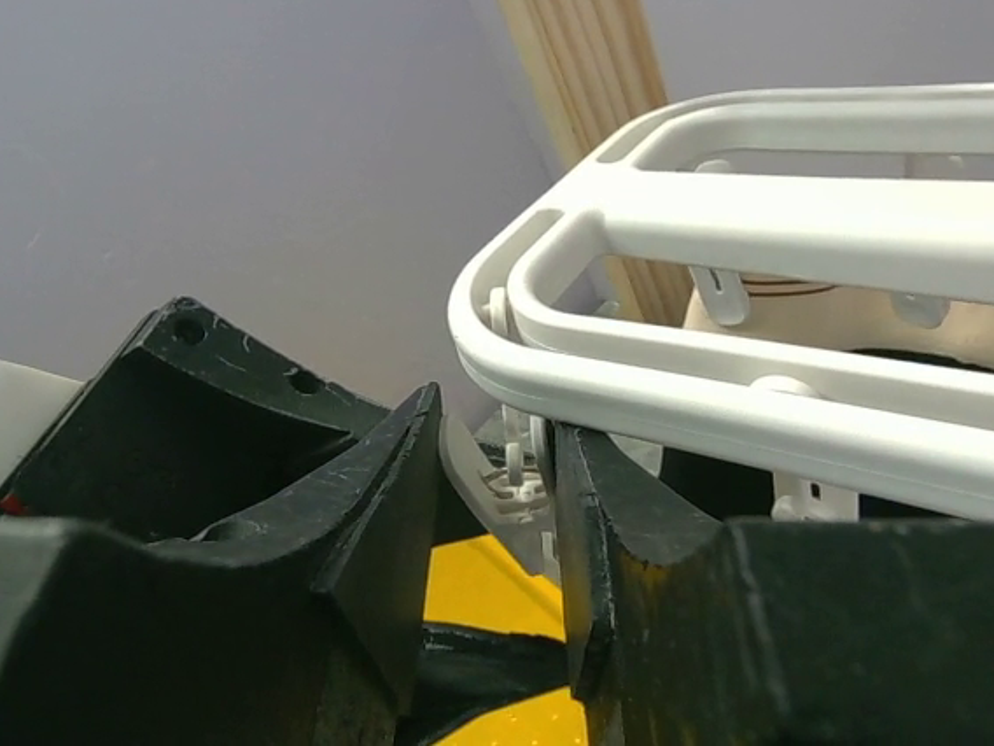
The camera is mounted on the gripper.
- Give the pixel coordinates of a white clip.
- <504, 477>
